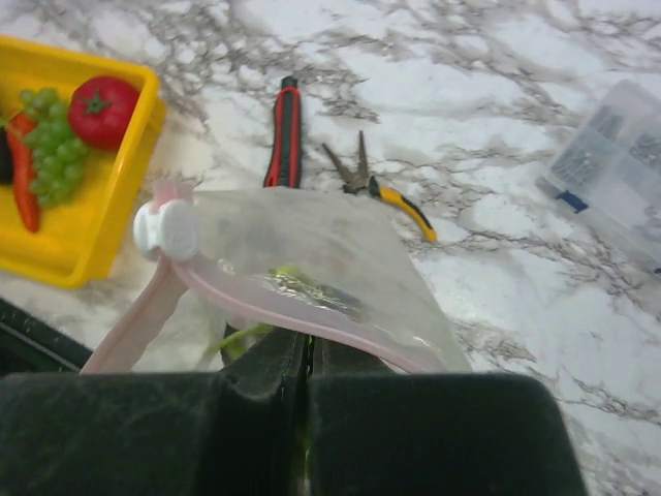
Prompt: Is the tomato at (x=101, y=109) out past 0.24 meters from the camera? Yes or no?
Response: Yes.

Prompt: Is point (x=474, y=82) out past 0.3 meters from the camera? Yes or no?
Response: Yes.

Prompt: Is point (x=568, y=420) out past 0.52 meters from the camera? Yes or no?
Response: No.

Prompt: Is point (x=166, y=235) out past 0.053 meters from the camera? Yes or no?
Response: Yes.

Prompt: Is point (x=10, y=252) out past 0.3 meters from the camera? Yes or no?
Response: Yes.

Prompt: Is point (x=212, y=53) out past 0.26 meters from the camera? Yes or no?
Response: Yes.

